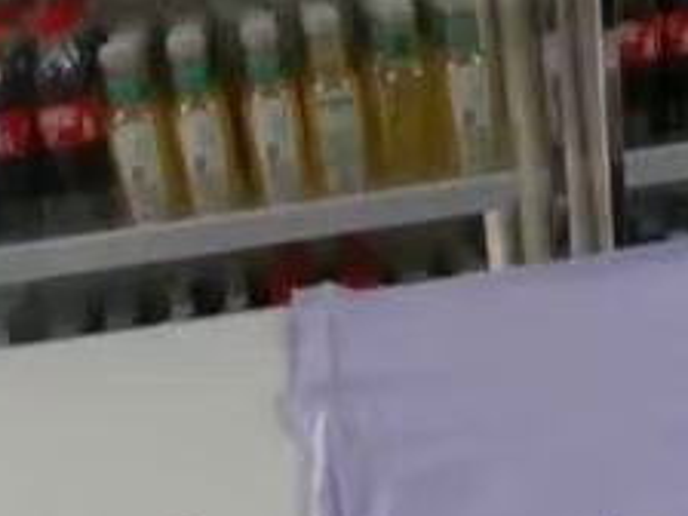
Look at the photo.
So how far away from us is the point at (649, 19) in this picture, in millimetres? Answer in JSON.
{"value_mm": 1100}
What distance is the point at (385, 440) from the camera at, in millimetres? Answer in JSON.
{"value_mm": 421}
Tell me the distance from the viewpoint to the point at (671, 354). [millimetres] Answer in JSON.
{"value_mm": 465}
Let me know how far beyond the point at (477, 477) the point at (231, 62) sits along the viewing direction. [millimetres] Answer in JSON.
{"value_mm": 735}
Any idea how far the point at (10, 225) is from the point at (271, 250), in millimetres? Answer in JSON.
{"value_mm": 346}
which one closer to camera, the point at (271, 250) or the point at (10, 225)? Answer in JSON.
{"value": "point at (10, 225)"}
Between the point at (477, 477) and the point at (649, 19), how far is it, in millimetres? Answer in JSON.
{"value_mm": 839}
